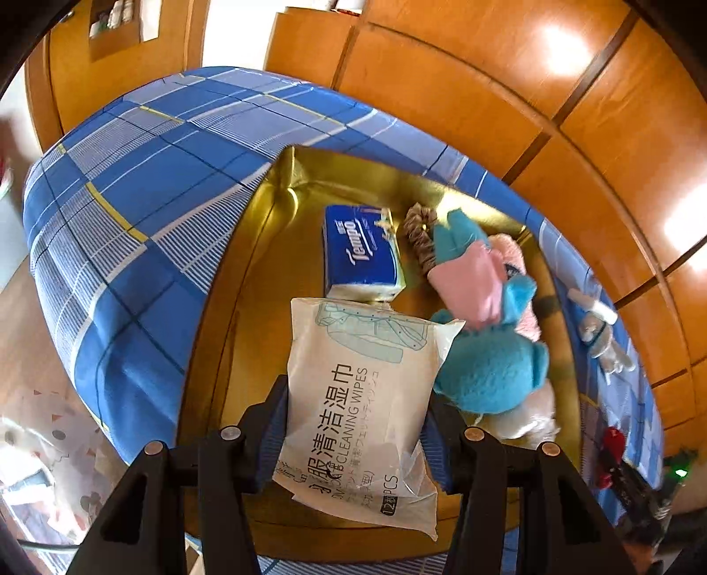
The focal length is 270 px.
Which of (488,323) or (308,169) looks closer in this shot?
(488,323)

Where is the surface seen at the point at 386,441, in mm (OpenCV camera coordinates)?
(13, 49, 92)

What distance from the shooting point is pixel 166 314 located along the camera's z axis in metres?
0.15

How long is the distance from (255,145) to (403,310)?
24.8 centimetres

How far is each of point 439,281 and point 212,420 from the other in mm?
178

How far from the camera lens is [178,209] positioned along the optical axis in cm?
19.1

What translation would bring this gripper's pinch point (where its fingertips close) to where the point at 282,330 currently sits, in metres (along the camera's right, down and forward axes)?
(-0.045, -0.020, 0.045)

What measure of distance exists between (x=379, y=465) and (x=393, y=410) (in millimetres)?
22

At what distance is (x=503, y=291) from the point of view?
0.516 feet

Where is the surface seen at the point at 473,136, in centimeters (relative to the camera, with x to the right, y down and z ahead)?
(21.2, -30.0, 36.7)

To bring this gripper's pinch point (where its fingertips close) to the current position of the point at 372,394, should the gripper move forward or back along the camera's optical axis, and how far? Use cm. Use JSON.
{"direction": "back", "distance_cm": 3.1}

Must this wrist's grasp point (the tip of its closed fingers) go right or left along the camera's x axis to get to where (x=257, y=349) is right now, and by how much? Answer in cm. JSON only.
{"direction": "left", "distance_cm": 6.0}

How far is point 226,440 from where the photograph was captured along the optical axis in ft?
0.23

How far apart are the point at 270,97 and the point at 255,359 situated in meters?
0.42

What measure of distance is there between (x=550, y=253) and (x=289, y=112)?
1.494 feet

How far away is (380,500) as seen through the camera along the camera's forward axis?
85 mm

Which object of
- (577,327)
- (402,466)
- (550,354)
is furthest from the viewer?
(577,327)

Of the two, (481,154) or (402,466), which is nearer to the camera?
(402,466)

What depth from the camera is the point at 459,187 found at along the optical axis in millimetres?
327

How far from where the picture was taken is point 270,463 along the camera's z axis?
0.07m

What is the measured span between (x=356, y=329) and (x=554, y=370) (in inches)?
8.04

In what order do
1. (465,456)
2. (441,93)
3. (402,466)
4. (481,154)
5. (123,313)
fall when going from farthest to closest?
(481,154), (441,93), (123,313), (402,466), (465,456)

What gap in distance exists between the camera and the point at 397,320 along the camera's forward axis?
109 mm

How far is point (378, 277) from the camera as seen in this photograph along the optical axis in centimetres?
17.9

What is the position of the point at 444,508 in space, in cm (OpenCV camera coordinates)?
(6.5, 13.9, 14.4)

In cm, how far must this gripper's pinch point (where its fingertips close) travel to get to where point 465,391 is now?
7.4

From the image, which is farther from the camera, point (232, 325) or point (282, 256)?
point (282, 256)
